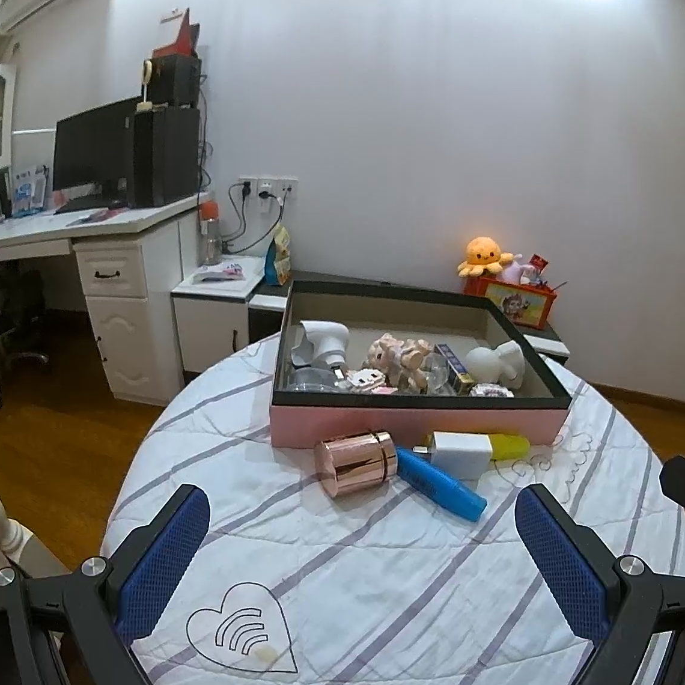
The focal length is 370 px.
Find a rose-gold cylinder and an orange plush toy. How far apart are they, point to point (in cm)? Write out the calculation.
Rose-gold cylinder: at (353, 463), depth ≈ 26.0 cm
Orange plush toy: at (482, 255), depth ≈ 124.4 cm
Difference in the image plane ≈ 68.8 cm
Depth difference = 124.4 - 26.0 = 98.4 cm
Total distance = sqrt(difference in the image plane^2 + depth difference^2) = sqrt(68.8^2 + 98.4^2) = 120.1 cm
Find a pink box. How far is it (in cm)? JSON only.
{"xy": [465, 322], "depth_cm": 51.3}
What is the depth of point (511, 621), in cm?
19.5
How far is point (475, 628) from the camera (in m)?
0.191
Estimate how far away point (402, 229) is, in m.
1.376
